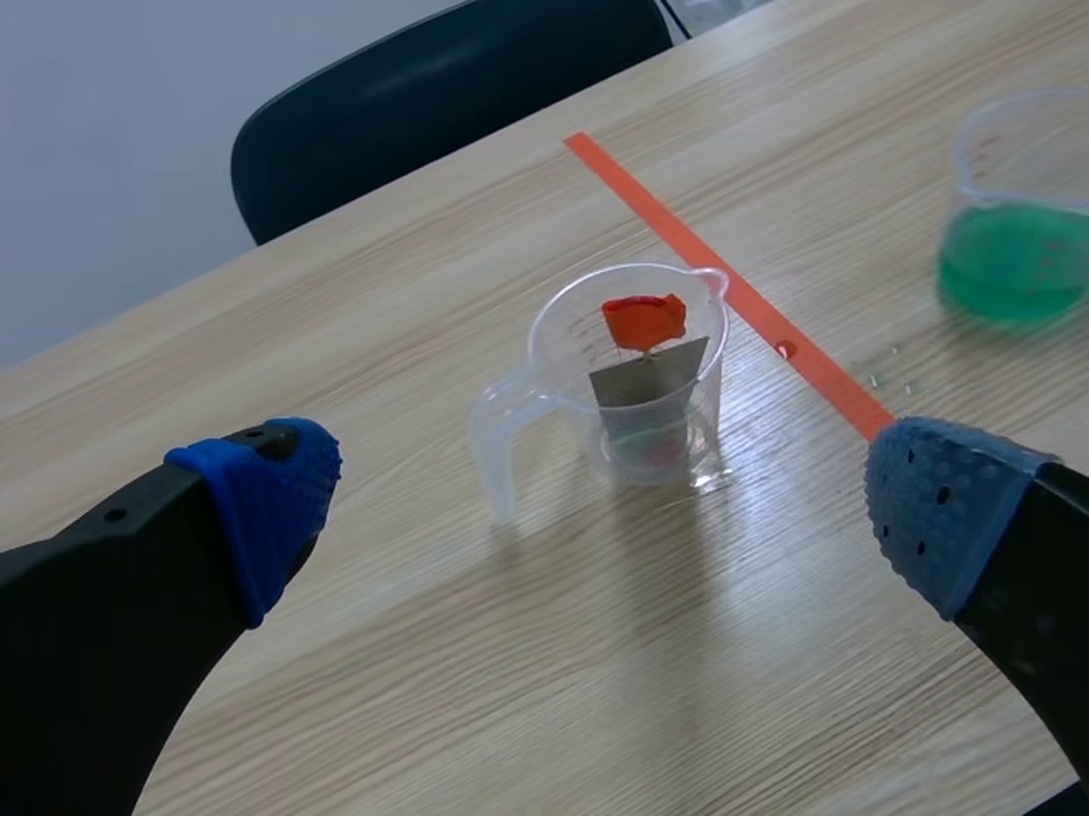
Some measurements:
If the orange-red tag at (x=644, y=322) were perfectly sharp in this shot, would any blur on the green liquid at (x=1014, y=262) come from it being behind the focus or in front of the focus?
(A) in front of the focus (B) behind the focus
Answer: (B) behind the focus
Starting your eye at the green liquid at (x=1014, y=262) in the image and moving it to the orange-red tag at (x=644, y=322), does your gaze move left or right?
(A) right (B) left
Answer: (B) left
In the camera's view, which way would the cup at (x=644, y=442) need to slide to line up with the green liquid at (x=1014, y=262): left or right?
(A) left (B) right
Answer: (B) right
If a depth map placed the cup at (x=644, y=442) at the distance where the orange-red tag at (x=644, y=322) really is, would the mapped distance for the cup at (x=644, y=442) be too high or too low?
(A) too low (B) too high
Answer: (A) too low
